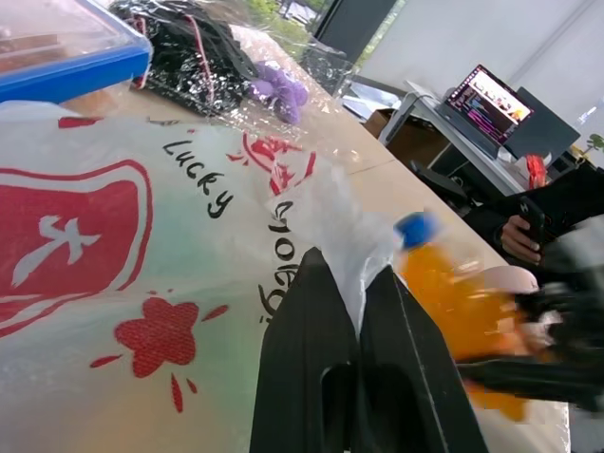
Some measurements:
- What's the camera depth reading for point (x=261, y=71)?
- ~0.455 metres
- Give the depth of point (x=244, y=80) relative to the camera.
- ~0.403 metres
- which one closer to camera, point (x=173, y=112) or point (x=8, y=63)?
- point (x=8, y=63)
